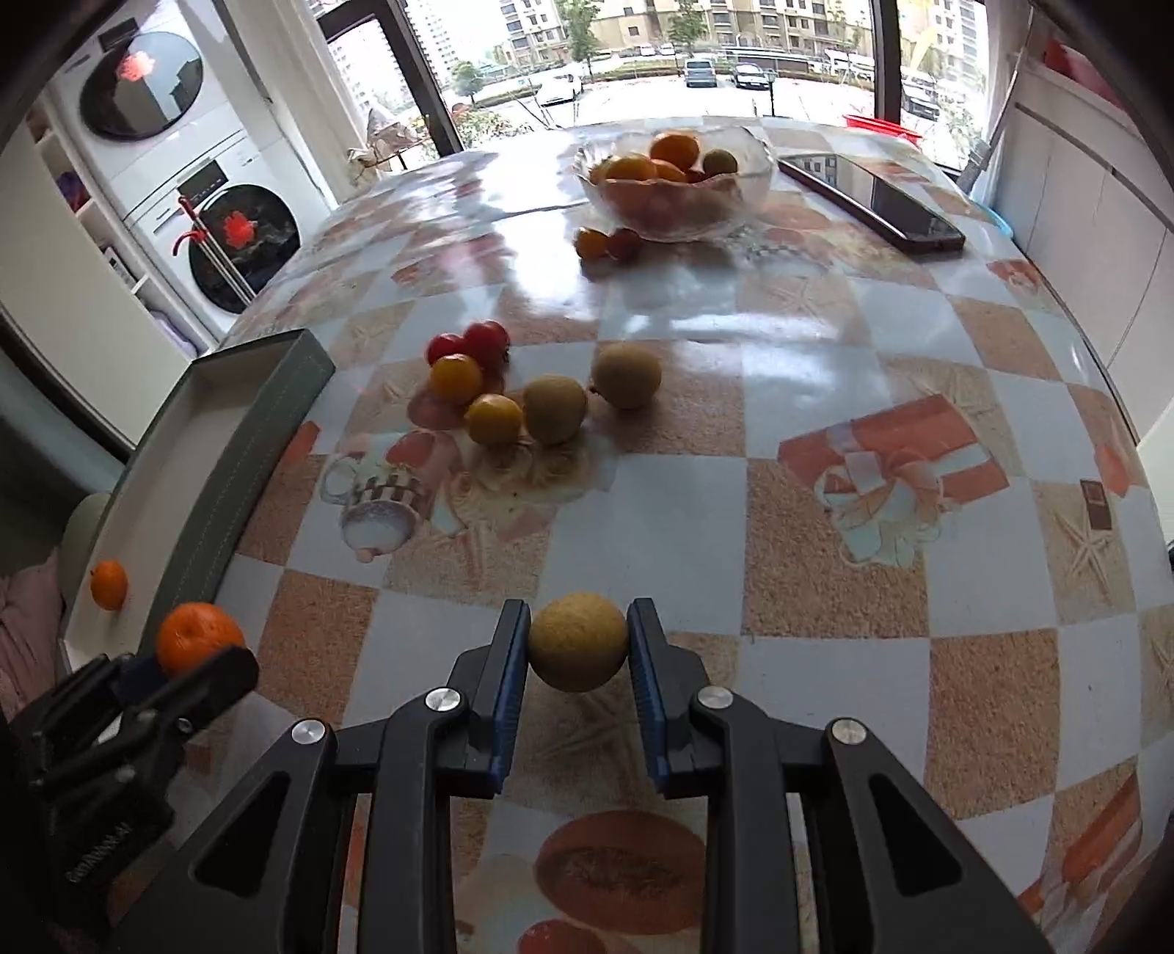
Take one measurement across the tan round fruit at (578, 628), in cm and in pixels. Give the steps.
Real size ~ 2.7 cm
Edge pixels: (578, 592), (578, 693)
Size in the image = 693 - 592 = 101 px
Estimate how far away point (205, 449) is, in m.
0.260
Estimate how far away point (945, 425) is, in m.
0.138
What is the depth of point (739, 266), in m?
0.212
